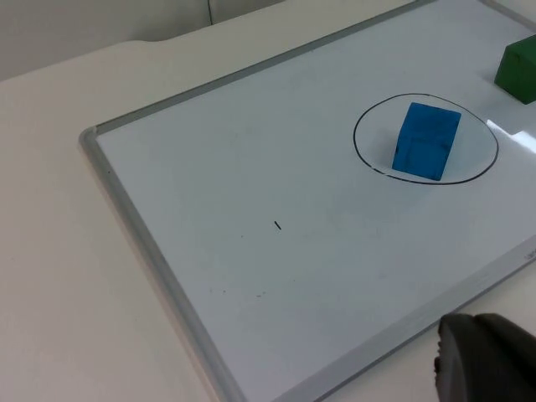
### To set a cup down as far from the blue cube at x=429, y=130 as possible, which side of the image should it go on, right or left?
Left

### In a mirror-image copy of this picture, where would the green cube at x=516, y=74 be relative to the blue cube at x=429, y=130: left or right?
Left

### Nudging the green cube at x=516, y=74 so it sits nearer the image's vertical centre line means moving it which way, left or right?
Left

### Does a leftward nudge carry the circle away from the centre or toward the centre of the image?
Toward the centre

